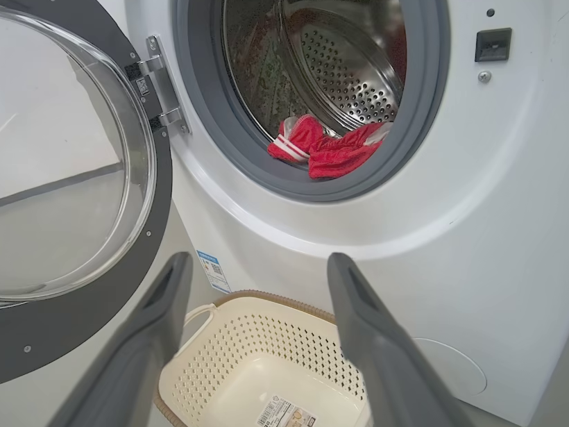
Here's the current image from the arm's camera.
the point at <313, 51> depth (from camera)	654 mm
the point at <279, 102> to the point at <313, 51> straight line	130 mm
distance between the point at <377, 221> and the point at <436, 114>	137 mm
the point at <517, 421> distance from lens	429 mm
the point at <377, 221> vs the point at <279, 102> closest	the point at <377, 221>
d_depth(the point at <240, 239>, the point at <189, 21>)	163 mm
